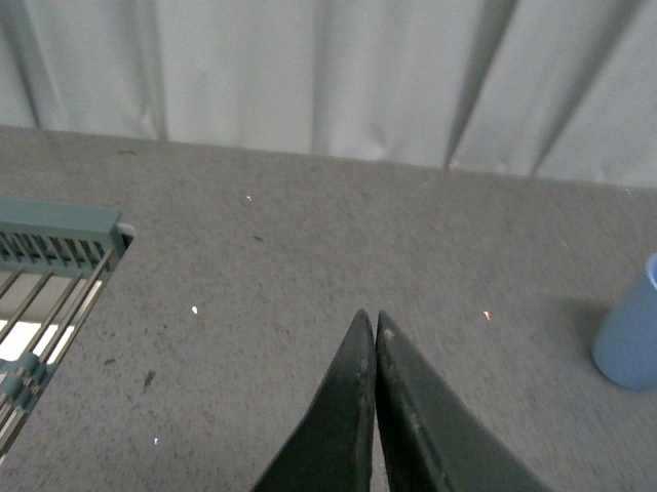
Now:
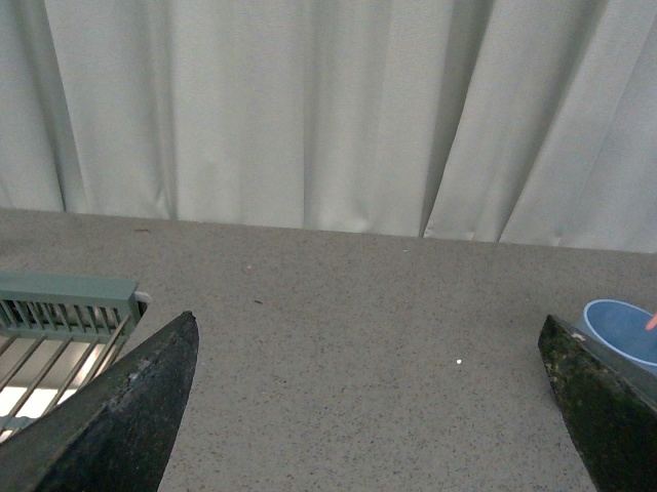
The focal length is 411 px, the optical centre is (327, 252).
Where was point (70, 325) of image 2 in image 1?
[49, 258]
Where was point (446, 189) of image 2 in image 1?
[480, 111]
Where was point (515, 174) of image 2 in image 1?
[564, 95]
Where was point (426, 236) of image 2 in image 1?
[451, 167]
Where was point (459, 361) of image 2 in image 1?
[486, 313]
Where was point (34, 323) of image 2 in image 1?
[8, 255]
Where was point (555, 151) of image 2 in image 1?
[621, 65]
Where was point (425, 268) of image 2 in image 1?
[449, 203]
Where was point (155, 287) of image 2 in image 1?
[140, 218]
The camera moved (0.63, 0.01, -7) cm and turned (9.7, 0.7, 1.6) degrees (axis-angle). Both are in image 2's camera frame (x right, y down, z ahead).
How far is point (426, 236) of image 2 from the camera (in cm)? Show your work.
Match in image 1: (451, 167)
Lens distortion: small
With the camera's turn undone = (451, 167) rotated by (-9.7, -0.7, -1.6) degrees = (442, 235)
Disparity in x = 442 - 426 = 16 px
Pixels from centre = 442 - 327 = 115 px
Depth = (focal length * move right - pixels from centre * move ahead) / disparity = (411 * 0.63 - 115 * (-7)) / 16 = (258.93 - (-805)) / 16 = 1063.93 / 16 = 66.5 cm
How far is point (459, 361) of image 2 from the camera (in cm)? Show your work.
Match in image 1: (486, 313)
Lens distortion: small
With the camera's turn undone = (486, 313) rotated by (-9.7, -0.7, -1.6) degrees = (489, 382)
Disparity in x = 489 - 459 = 30 px
Pixels from centre = 489 - 327 = 162 px
Depth = (focal length * move right - pixels from centre * move ahead) / disparity = (411 * 0.63 - 162 * (-7)) / 30 = (258.93 - (-1134)) / 30 = 1392.93 / 30 = 46.4 cm
